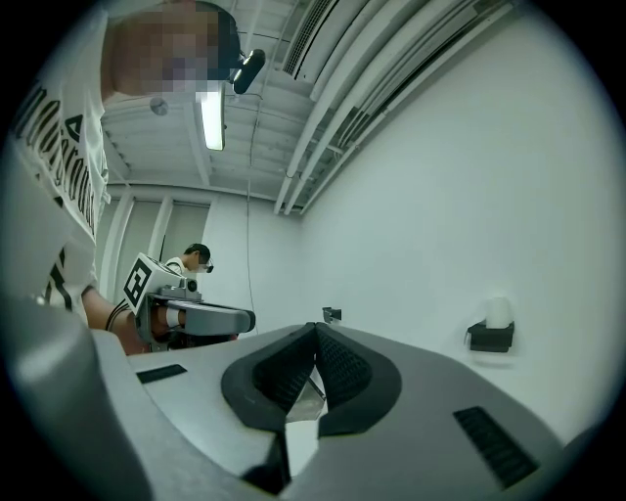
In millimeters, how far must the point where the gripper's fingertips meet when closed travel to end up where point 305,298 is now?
2030

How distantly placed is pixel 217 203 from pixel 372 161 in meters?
2.375

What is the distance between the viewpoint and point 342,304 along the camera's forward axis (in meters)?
1.222

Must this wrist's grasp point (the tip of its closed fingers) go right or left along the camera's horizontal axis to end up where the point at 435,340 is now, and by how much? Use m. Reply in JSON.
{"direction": "right", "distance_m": 0.560}

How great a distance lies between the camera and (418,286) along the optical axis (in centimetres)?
65.1

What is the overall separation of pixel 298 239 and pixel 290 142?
4.880 feet

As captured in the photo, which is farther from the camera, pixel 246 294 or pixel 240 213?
pixel 240 213

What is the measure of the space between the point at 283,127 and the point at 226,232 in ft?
5.515

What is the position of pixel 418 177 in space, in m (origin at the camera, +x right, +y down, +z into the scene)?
(0.592, -0.408, 0.697)

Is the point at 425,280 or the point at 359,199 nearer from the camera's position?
the point at 425,280

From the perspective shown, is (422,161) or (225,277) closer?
(422,161)

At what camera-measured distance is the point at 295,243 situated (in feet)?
8.140

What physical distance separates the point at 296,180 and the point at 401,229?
1774 mm

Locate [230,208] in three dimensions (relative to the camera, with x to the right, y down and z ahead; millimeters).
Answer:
(-1420, -671, 2242)

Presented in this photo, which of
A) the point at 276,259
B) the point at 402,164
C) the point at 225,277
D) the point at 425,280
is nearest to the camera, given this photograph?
the point at 425,280

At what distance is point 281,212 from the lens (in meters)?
2.566

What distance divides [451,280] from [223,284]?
2.364 m

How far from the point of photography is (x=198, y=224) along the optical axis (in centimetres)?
205.0

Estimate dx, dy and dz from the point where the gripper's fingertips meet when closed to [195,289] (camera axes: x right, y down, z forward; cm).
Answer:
(-18.6, 1.2, 8.9)

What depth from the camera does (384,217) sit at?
0.919m

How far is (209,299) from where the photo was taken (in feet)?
5.673

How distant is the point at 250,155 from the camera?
1657 mm

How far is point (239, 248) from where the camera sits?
2116mm

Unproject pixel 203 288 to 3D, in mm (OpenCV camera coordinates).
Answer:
(-1549, 551, 1744)

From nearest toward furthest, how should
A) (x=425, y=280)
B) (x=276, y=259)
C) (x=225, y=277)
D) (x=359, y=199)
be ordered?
(x=425, y=280)
(x=359, y=199)
(x=225, y=277)
(x=276, y=259)

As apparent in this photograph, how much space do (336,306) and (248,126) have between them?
7.021ft

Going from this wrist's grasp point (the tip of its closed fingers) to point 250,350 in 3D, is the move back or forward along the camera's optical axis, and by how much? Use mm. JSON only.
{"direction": "back", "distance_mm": 42}
